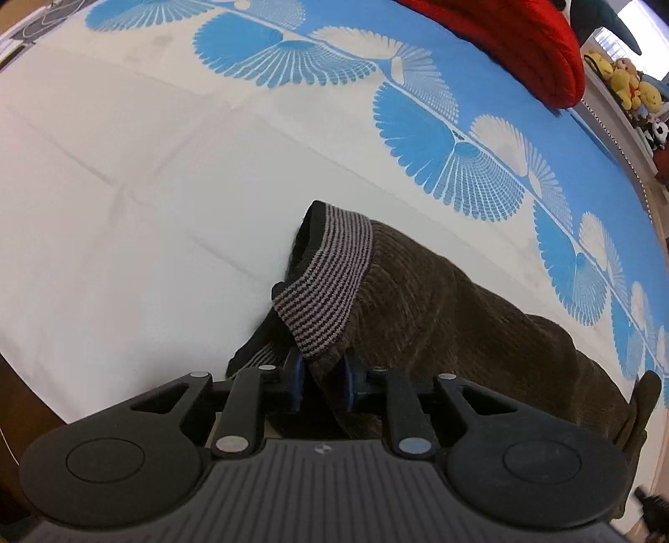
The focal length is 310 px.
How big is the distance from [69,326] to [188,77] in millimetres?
316

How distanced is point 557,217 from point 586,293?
0.511 ft

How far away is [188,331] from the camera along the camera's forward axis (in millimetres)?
238

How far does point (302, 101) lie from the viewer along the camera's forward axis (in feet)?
1.108

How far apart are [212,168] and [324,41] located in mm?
306

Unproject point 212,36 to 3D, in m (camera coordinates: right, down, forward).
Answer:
(-0.176, -0.360, 0.330)

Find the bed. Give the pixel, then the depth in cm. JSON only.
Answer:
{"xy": [125, 176], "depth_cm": 25.0}

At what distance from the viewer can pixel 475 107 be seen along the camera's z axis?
1.512 ft

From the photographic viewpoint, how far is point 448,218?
359 millimetres

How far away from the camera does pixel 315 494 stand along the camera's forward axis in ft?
0.153

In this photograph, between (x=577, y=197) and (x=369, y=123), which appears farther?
(x=577, y=197)

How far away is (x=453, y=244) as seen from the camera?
0.350m

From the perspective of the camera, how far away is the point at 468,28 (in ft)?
1.757

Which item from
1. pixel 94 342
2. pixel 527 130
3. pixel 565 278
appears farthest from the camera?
pixel 527 130

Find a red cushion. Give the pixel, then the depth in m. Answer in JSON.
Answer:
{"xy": [522, 45], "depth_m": 0.501}

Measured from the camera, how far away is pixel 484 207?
1.276ft

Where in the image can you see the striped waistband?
(330, 284)

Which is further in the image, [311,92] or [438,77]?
[438,77]

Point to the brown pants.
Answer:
(439, 301)

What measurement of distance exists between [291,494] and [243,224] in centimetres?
25.8

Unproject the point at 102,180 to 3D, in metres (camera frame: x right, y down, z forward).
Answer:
(-0.231, -0.101, 0.241)
